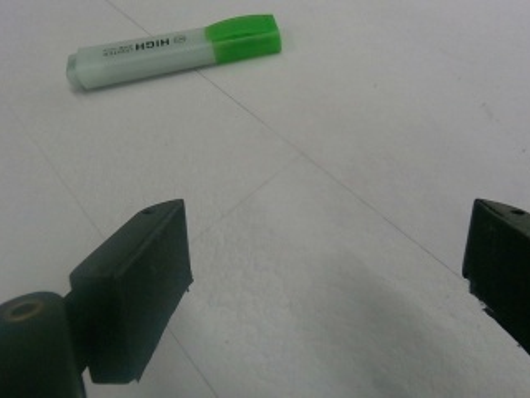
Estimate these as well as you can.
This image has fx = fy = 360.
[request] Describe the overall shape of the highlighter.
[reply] Long and slim, with blunt ends
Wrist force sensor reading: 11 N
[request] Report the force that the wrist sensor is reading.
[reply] The wrist force sensor is reading 11 N.
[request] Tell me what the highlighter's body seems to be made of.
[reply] The highlighter's body seems to be made of plastic.
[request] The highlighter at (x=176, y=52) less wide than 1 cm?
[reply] No
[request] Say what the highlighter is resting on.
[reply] The highlighter is lying on a pale, flat surface marked with thin lines.
